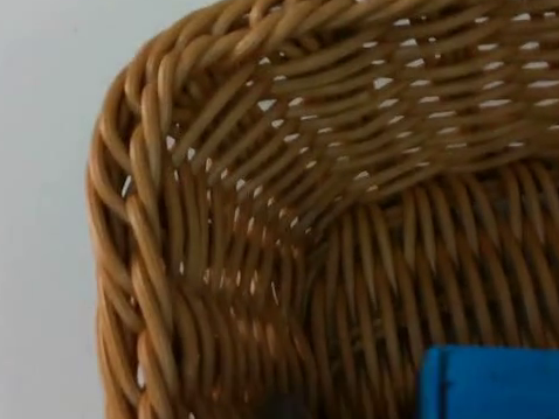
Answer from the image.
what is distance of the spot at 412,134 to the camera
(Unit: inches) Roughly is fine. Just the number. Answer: 6
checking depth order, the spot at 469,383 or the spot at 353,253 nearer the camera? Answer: spot at 469,383
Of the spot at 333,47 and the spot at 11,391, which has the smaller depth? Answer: spot at 333,47
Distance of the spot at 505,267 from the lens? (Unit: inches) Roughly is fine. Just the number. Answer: 7
